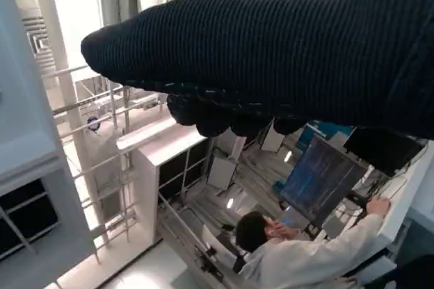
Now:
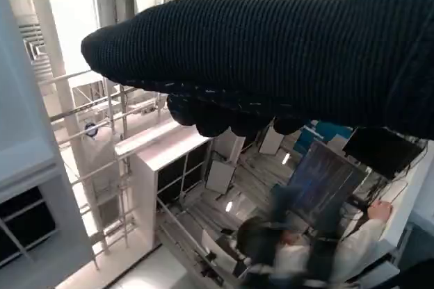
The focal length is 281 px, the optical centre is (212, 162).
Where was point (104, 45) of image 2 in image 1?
on the gripper
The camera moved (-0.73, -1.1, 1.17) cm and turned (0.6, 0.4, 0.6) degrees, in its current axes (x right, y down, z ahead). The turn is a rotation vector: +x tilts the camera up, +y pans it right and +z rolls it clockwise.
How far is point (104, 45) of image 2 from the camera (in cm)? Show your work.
Same point in image 1: it moves with the camera, so can't triangulate
Depth ≈ 7.8 cm
